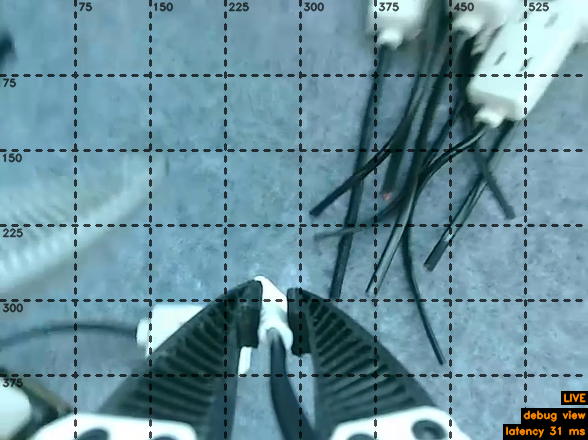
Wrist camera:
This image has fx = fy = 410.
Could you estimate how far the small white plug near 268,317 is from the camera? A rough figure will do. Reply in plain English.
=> In camera coordinates, the small white plug near 268,317 has a depth of 12 cm.
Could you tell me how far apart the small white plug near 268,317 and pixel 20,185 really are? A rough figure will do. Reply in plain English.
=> The straight-line distance between the small white plug near 268,317 and pixel 20,185 is 19 cm.
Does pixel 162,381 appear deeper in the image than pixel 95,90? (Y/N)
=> N
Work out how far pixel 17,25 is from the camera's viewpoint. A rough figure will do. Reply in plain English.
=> Measured from the camera, pixel 17,25 is 24 cm away.
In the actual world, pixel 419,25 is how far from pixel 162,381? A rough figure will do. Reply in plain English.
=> Taking depth into account, pixel 419,25 and pixel 162,381 are 19 cm apart.
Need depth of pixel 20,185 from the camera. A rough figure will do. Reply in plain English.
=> Pixel 20,185 is at a depth of 23 cm.
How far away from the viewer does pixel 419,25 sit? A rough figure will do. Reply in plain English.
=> Seen from the camera, pixel 419,25 lies at a depth of 20 cm.
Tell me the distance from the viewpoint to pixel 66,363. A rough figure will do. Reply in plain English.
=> From the viewpoint of this photo, pixel 66,363 is 22 cm away.
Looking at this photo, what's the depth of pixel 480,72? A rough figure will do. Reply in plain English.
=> Pixel 480,72 sits 19 cm from the camera.
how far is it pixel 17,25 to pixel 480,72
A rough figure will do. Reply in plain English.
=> distance from pixel 17,25 to pixel 480,72 is roughly 25 cm
